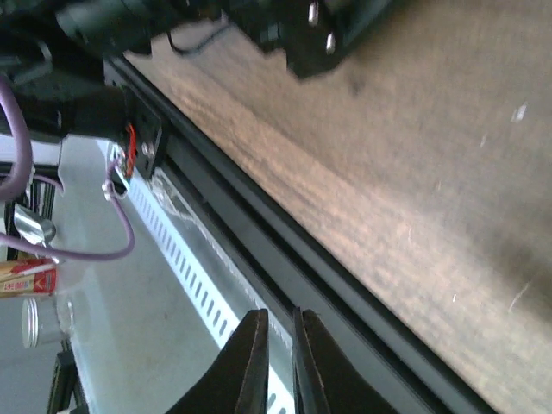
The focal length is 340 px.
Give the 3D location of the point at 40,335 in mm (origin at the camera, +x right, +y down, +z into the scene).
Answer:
(-405, 223, 575)

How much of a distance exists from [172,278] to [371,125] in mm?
244

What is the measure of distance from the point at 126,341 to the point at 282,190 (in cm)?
32.7

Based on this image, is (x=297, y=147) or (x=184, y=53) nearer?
(x=297, y=147)

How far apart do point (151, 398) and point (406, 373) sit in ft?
1.021

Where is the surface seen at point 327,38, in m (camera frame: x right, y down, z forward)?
(0.023, -0.074, 0.148)

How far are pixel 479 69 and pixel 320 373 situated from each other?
14.2 centimetres

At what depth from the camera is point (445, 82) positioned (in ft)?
0.492

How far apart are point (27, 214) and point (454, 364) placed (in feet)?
2.602

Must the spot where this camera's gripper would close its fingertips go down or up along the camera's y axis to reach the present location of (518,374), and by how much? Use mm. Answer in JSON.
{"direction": "down", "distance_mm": 32}

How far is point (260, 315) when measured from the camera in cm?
8.7

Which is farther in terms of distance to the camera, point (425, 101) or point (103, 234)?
point (103, 234)

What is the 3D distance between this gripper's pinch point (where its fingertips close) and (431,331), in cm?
9.6

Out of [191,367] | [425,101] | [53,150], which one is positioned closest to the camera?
[425,101]

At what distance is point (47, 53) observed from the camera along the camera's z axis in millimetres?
197

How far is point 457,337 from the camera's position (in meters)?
0.147

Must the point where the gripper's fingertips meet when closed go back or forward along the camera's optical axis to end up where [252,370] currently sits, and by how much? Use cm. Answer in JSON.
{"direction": "back", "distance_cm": 3.0}

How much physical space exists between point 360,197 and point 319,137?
1.81 inches

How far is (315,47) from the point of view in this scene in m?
0.148

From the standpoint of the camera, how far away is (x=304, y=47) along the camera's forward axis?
14.4 cm

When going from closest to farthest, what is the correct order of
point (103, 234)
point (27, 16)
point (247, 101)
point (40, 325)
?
point (27, 16)
point (247, 101)
point (103, 234)
point (40, 325)

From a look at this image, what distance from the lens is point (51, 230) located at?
675 mm

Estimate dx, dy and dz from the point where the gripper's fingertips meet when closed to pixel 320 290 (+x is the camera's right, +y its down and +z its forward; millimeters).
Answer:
(26, 16, 107)

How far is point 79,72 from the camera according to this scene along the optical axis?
0.700 feet

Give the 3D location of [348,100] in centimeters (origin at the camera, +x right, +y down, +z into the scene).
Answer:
(4.1, -5.9, 18.8)

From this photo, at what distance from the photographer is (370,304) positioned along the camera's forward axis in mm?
177
